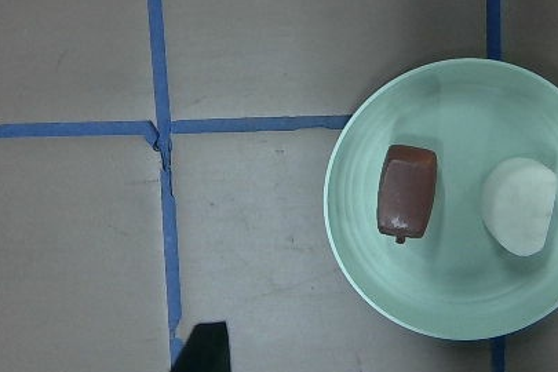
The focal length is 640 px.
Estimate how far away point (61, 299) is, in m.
0.47
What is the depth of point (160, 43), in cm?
45.3
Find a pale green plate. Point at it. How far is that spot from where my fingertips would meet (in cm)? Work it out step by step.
Where the fingertips would meet: pixel (419, 337), depth ≈ 16.0 cm
Pale green plate: pixel (451, 284), depth ≈ 46.8 cm
Ahead = object depth - fingertip depth = 46.8 - 16.0 = 30.8 cm
Right of the fingertips ≈ 4.7 cm
Down from the fingertips ≈ 7.1 cm
Distance = √(ahead² + right² + down²) = √(30.8² + 4.7² + 7.1²) = 32.0 cm
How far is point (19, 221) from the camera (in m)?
0.47
